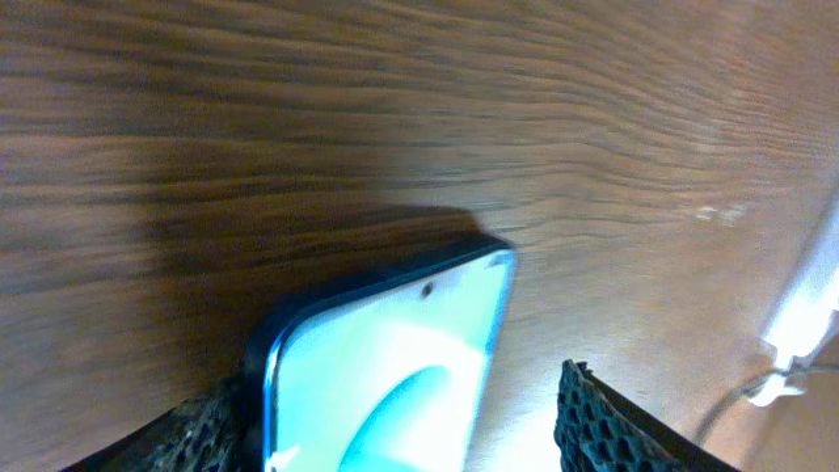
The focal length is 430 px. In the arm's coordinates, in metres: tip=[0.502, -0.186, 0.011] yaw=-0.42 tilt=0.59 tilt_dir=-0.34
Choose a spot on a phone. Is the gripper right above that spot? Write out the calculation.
Phone: at (369, 358)
Spot straight below the gripper: (405, 375)
Offset right in the image ~ -0.010 m
Offset up in the image ~ 0.010 m
Image right, in the arm's axes = (cos(yaw), sin(yaw)) = (cos(-0.42), sin(-0.42)) = (0.913, -0.408)
Image up, in the arm's axes = (-sin(yaw), cos(yaw)) = (0.408, 0.913)
Move = offset right * image right + offset up * image up = -0.010 * (0.913, -0.408) + 0.010 * (0.408, 0.913) = (-0.005, 0.013) m
New position = tip + move = (0.502, -0.186) + (-0.005, 0.013) = (0.497, -0.173) m
Length of the move = sqrt((-0.005)**2 + 0.013**2) = 0.014 m
Lined up (within 0.02 m)? 0.014 < 0.02, so yes
